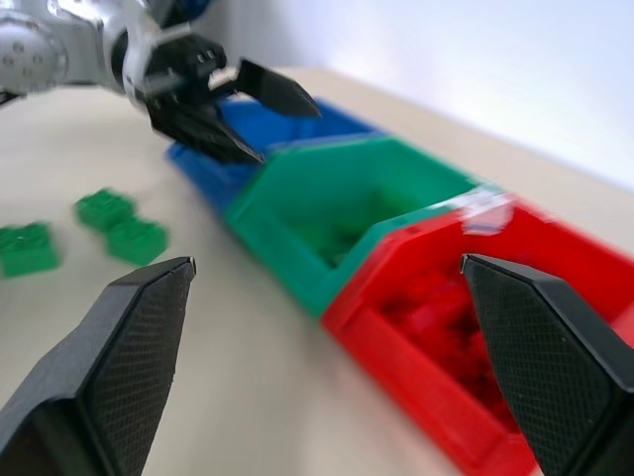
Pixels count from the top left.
> At what distance from the camera does the spot at pixel (32,85) appear? Measure in centimetres. Format: JSON
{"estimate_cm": 27.3}
> Looking at this photo, what's the depth of the spot at pixel (93,66)? Measure in centimetres. Format: JSON
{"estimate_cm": 27.9}
> Could you estimate how far the spot at pixel (158,127) is from the camera? Measure in centimetres. Format: JSON
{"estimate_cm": 26.0}
> How much distance lies between the spot at pixel (32,85) and the spot at pixel (247,187), point to point? Measure in centimetres. Format: JSON
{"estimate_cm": 16.6}
